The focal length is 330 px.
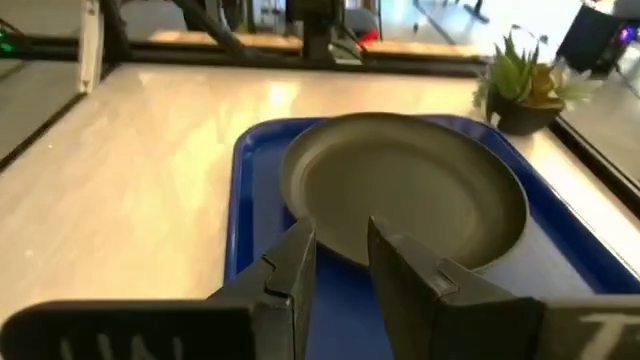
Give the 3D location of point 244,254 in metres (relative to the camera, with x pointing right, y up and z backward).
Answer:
(-0.065, -0.067, -0.287)

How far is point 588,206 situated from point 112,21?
73.6cm

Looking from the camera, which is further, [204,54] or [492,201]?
[204,54]

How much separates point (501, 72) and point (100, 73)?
613 millimetres

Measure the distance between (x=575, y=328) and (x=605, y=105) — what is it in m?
3.11

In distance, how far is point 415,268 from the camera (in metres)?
0.07

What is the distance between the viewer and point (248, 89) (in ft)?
1.75

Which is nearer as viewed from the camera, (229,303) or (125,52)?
(229,303)

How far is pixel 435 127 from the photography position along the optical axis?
0.40 meters

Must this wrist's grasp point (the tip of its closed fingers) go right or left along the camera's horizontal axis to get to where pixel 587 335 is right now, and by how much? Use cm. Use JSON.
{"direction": "right", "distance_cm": 2.0}

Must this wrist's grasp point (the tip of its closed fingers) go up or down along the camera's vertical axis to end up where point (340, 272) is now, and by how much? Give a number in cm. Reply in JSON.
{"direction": "down", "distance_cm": 6.3}

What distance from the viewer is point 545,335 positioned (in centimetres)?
3.6

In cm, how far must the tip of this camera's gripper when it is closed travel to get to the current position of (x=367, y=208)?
22.7

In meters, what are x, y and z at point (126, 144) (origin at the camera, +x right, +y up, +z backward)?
(-0.241, 0.043, -0.408)

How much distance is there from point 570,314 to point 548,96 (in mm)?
474

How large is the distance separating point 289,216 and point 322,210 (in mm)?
35

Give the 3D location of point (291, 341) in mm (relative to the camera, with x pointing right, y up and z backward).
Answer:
(-5, -31, -62)

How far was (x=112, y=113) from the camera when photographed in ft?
1.51

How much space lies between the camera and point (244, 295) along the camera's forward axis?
0.06 metres

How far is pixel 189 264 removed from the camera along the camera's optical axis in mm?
286

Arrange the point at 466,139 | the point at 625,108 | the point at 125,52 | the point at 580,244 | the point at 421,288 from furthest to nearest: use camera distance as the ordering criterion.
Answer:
the point at 625,108 > the point at 125,52 > the point at 466,139 > the point at 580,244 > the point at 421,288

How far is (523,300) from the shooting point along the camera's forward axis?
0.04m

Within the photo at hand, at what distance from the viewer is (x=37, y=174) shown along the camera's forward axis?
360 mm

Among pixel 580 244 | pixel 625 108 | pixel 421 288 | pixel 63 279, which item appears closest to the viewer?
pixel 421 288

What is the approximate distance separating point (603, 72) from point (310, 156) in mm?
3430

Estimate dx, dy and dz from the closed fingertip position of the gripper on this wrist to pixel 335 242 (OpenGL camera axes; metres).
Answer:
(0.005, -0.039, -0.182)

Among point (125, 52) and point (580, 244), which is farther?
point (125, 52)
